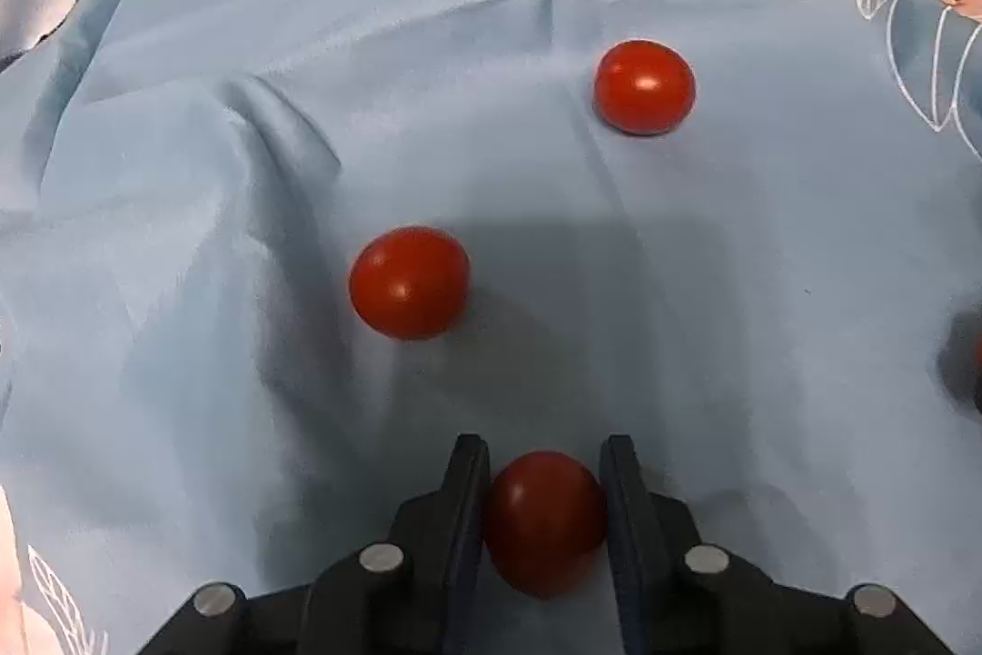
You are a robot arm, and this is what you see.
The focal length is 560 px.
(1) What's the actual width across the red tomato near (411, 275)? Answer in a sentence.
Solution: I'd estimate 2.9cm.
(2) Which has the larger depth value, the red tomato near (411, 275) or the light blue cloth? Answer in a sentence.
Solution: The light blue cloth is deeper.
